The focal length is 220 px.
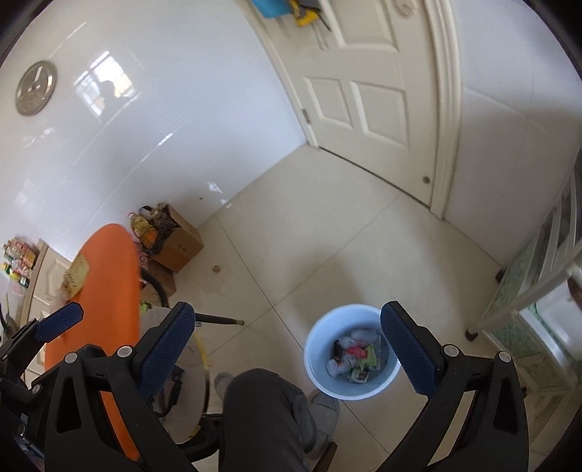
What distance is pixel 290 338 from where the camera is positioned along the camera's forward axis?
0.83 m

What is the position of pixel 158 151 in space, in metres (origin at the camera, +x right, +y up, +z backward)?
(-0.693, 0.475, -1.013)

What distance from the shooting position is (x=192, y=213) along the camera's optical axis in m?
1.36

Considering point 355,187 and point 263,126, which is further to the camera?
point 263,126

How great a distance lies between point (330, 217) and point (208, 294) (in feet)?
2.42

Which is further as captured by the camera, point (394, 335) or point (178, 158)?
point (178, 158)

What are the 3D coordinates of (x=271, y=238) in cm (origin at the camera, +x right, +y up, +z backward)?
(-7.0, 0.0, -113.8)

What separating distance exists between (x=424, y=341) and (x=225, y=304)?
3.437 feet

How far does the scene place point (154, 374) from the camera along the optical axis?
0.06 meters

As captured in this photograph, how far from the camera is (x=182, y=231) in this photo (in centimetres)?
113.8

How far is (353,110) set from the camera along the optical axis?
0.87 meters

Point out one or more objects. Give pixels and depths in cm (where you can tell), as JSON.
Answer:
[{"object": "bin", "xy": [316, 350], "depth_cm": 57.9}, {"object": "cardboard box", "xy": [178, 243], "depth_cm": 115.8}, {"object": "round stool", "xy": [184, 392]}]

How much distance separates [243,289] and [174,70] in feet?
3.87

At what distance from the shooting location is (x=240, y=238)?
4.008ft

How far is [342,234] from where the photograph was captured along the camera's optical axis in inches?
39.49

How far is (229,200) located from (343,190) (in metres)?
0.75

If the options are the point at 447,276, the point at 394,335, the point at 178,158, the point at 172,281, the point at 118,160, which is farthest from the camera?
the point at 172,281

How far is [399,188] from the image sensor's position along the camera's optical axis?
101.4 centimetres
